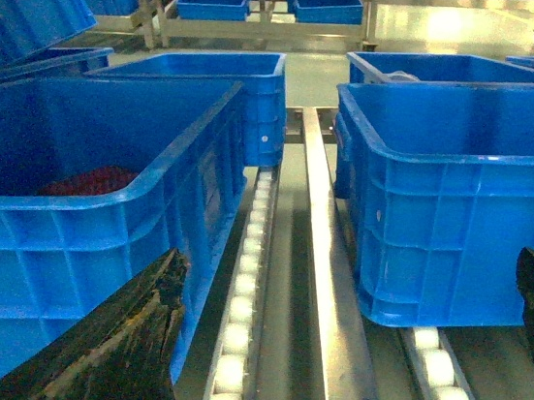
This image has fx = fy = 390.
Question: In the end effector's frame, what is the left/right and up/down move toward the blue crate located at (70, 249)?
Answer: 0.147 m left, then 0.074 m down.

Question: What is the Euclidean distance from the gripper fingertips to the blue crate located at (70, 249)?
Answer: 0.189 m.

